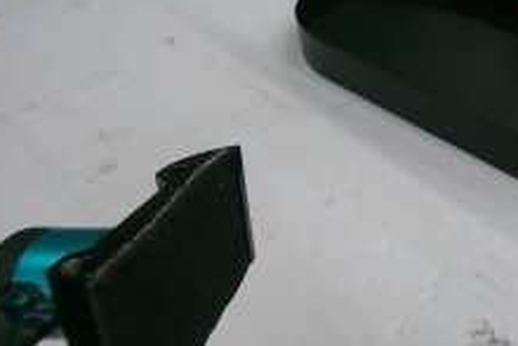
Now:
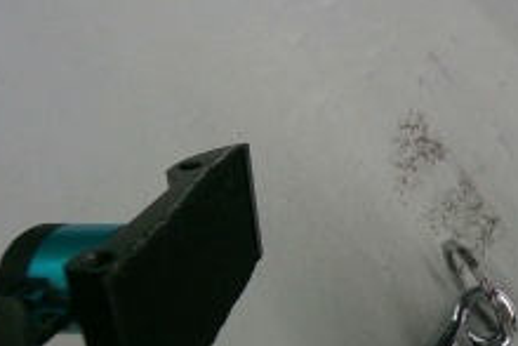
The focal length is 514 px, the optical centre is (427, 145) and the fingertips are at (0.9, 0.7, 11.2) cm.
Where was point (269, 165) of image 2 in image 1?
out of view
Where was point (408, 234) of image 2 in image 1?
out of view
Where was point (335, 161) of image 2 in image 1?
out of view
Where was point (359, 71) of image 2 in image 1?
[423, 296]
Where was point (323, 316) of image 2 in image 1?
out of view
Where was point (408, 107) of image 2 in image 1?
[472, 317]
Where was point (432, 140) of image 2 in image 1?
[500, 340]
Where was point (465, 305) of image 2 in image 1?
out of view
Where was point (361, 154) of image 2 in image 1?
out of view
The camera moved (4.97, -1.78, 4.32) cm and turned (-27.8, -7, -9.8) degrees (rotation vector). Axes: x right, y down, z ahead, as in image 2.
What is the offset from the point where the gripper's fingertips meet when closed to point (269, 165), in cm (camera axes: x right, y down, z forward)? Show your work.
Match in image 1: out of view, so can't triangulate
Estimated depth ≈ 17.1 cm
Right of the camera = (x - centre x) · depth / focal length = (269 - 427) · 17.1 / 514 = -5.3 cm
Down from the camera = (y - centre y) · depth / focal length = (165 - 145) · 17.1 / 514 = 0.7 cm
From the fingertips = (right, down, depth) - fingertips = (-5.3, 0.7, 17.1) - (0.9, 0.7, 11.2) = (-6.2, 0.0, 5.9) cm
Between the fingers? no
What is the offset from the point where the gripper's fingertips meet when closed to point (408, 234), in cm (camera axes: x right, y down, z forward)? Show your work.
Match in image 1: out of view, so can't triangulate
Estimated depth ≈ 16.3 cm
Right of the camera = (x - centre x) · depth / focal length = (408 - 427) · 16.3 / 514 = -0.6 cm
Down from the camera = (y - centre y) · depth / focal length = (234 - 145) · 16.3 / 514 = 2.8 cm
From the fingertips = (right, down, depth) - fingertips = (-0.6, 2.8, 16.3) - (0.9, 0.7, 11.2) = (-1.5, 2.1, 5.1) cm
Between the fingers? no
